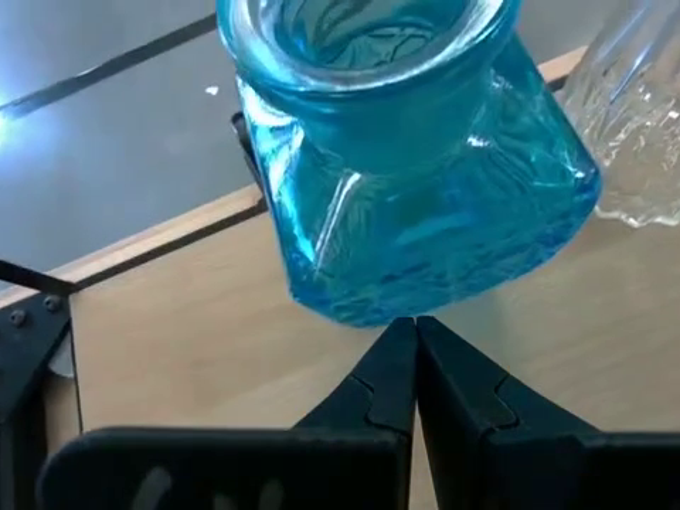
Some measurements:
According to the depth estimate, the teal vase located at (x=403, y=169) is 8.6 cm from the camera.
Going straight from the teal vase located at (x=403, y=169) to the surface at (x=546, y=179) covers 2.8 cm.
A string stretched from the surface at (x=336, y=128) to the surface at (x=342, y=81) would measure 1.0 cm.
